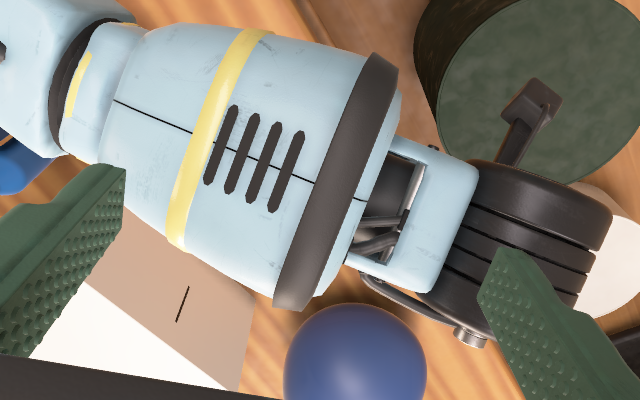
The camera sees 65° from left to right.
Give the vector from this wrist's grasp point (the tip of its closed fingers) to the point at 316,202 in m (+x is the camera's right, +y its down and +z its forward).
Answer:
(0.001, -0.010, 0.030)

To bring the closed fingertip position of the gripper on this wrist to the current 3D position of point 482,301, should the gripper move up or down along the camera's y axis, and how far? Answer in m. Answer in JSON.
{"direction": "down", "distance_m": 0.020}

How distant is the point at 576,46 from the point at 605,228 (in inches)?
36.98

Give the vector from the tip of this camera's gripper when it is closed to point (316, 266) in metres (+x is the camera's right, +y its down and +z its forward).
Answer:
(0.001, 0.014, 0.036)

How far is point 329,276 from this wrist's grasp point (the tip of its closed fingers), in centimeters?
5.1

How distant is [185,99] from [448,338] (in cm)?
92.2

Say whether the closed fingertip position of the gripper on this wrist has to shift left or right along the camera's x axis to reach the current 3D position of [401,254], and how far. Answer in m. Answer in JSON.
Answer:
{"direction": "right", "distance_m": 0.036}

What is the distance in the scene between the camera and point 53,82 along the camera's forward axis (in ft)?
0.698

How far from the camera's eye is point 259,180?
18.7 centimetres

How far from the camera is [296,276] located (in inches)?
7.45

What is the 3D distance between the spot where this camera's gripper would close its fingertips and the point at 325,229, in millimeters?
33

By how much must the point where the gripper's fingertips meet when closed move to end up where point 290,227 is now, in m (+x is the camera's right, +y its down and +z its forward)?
(-0.009, -0.001, 0.035)

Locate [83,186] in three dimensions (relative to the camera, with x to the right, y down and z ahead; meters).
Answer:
(-0.059, -0.003, 0.126)

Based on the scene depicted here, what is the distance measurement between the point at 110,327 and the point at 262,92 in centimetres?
62.4

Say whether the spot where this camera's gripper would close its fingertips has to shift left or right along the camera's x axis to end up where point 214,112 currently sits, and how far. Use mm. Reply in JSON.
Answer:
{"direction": "left", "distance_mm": 37}

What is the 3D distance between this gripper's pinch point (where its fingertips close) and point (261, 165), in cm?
4.6

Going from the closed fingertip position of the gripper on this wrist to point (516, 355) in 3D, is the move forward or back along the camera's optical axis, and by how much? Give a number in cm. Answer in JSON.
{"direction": "back", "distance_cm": 2.0}

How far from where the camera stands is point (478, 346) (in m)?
0.233

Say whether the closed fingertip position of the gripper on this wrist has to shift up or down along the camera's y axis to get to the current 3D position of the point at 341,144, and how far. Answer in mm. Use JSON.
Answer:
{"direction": "up", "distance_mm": 31}

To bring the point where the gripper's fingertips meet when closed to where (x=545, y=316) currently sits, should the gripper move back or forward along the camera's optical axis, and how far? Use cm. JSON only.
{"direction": "back", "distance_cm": 2.9}
